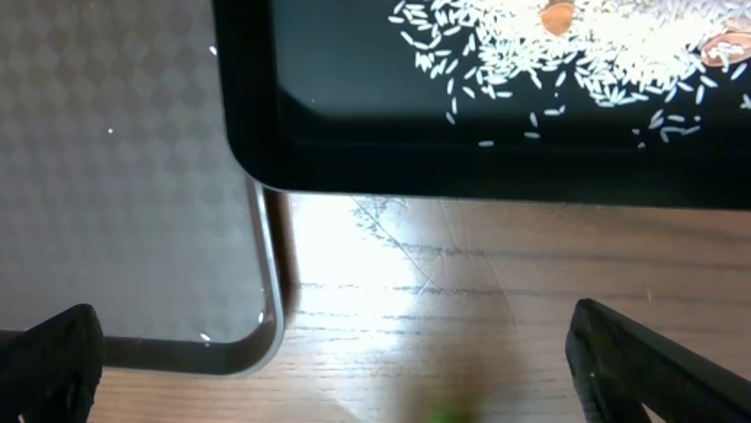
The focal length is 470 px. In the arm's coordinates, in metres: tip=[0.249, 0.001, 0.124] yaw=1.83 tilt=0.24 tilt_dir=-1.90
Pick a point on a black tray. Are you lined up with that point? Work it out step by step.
Black tray: pixel (344, 130)
Going straight down, the gripper lands at: (380, 174)
Offset right in the image ≈ -0.019 m
Offset up in the image ≈ 0.014 m
Image right, in the arm's axes = (cos(yaw), sin(yaw)) = (cos(1.83), sin(1.83)) = (-0.256, 0.967)
Image up, in the arm's axes = (-sin(yaw), cos(yaw)) = (-0.967, -0.256)
Move = offset right × image right + offset up × image up = -0.019 × (-0.256, 0.967) + 0.014 × (-0.967, -0.256) = (-0.009, -0.022) m
New position = tip + move = (0.249, 0.001) + (-0.009, -0.022) = (0.240, -0.021) m
Distance to move = √((-0.009)² + (-0.022)²) = 0.024 m
Lined up (within 0.02 m)? 0.024 ≥ 0.02, so no
